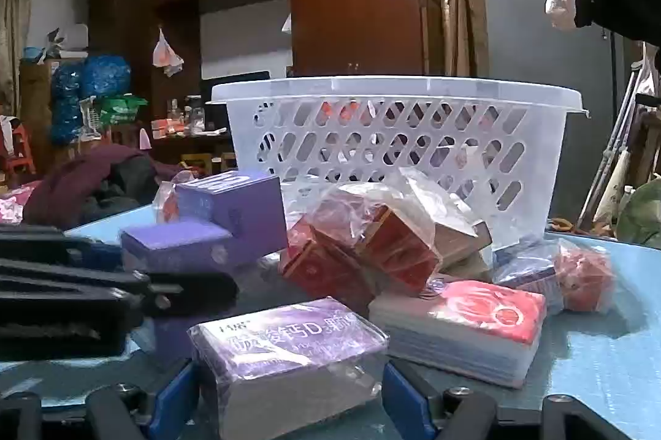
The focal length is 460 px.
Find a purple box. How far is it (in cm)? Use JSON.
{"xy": [186, 244], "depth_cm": 18.7}
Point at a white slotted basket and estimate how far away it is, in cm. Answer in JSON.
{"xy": [489, 139], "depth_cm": 27.4}
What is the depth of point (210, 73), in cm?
331.1
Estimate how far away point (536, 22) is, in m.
2.05
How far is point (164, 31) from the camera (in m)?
2.96
